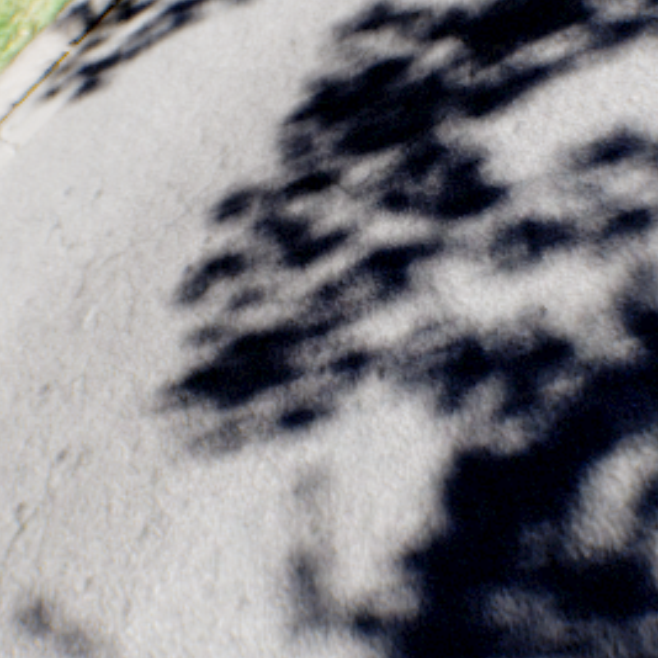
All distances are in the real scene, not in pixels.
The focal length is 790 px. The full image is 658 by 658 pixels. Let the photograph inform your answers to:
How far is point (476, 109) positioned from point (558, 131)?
1.22ft

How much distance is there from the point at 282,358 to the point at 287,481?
448 mm

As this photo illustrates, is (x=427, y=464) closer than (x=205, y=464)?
Yes

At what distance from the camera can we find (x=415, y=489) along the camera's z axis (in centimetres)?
249

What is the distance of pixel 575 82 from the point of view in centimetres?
279

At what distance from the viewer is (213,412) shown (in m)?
2.99

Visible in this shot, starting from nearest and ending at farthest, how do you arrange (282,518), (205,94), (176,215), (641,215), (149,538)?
(641,215), (282,518), (149,538), (176,215), (205,94)

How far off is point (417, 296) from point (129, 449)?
1.22 metres

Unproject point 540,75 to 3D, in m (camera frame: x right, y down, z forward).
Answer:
(0.83, -0.99, 2.89)

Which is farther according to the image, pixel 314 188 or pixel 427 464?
pixel 314 188

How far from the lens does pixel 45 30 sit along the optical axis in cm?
460

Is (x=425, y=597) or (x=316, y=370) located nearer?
(x=425, y=597)

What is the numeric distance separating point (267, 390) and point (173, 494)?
47 centimetres

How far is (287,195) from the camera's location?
10.7 ft

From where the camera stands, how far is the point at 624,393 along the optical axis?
7.47 ft

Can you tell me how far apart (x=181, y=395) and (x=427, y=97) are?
4.97 feet

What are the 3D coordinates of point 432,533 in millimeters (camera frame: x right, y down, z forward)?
(317, 582, 2408)

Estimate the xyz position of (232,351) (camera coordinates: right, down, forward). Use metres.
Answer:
(-0.35, 0.06, 3.07)

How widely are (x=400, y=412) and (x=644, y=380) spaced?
78cm

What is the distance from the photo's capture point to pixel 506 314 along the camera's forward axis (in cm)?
256

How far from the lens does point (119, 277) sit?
3553mm

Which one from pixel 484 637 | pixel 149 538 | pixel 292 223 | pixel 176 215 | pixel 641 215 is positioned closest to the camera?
pixel 484 637

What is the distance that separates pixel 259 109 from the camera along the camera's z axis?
11.8ft
